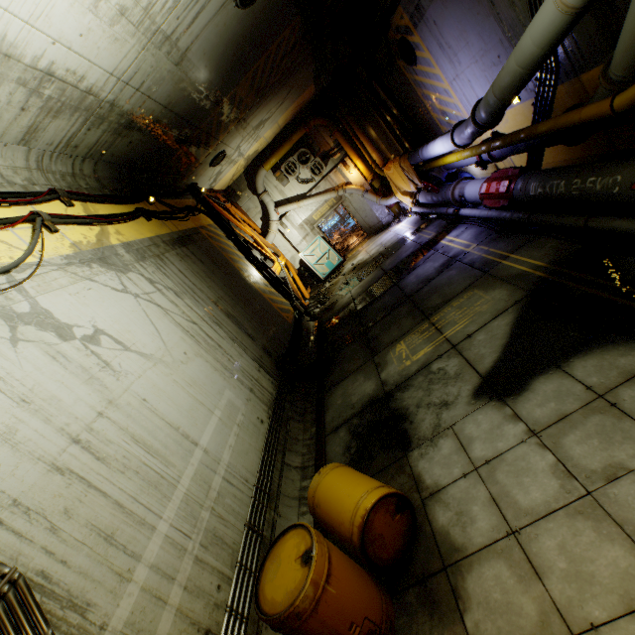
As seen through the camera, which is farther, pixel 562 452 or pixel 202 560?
pixel 202 560

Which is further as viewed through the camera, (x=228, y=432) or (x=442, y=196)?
(x=442, y=196)

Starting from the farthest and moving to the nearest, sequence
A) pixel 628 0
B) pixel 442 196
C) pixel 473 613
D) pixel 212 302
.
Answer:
pixel 442 196 → pixel 212 302 → pixel 628 0 → pixel 473 613

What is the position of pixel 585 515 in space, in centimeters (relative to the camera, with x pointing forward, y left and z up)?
(270, -228, -168)

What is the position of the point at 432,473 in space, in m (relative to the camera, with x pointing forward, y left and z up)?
(4.02, -1.45, -1.98)

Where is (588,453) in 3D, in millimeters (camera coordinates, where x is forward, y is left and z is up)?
(3014, -2576, -1295)

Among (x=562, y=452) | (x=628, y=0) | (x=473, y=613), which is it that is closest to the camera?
(x=473, y=613)

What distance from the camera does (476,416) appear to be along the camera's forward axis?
4195mm

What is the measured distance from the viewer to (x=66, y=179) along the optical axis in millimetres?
6152

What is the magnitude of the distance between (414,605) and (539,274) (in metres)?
5.14

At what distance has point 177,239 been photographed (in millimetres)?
8391

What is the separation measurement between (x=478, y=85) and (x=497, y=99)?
2.96m

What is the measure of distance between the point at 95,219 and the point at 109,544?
5.46m

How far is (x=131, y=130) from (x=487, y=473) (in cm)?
896

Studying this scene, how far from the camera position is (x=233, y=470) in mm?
4750

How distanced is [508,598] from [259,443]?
3.99m

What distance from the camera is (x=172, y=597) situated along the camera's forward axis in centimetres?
309

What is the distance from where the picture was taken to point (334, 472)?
13.6 feet

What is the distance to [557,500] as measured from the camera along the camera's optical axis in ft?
9.56

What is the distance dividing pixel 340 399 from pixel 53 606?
17.1 ft

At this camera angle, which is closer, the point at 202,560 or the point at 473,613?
the point at 473,613

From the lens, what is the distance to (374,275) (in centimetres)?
1206

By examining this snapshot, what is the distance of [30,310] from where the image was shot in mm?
3855
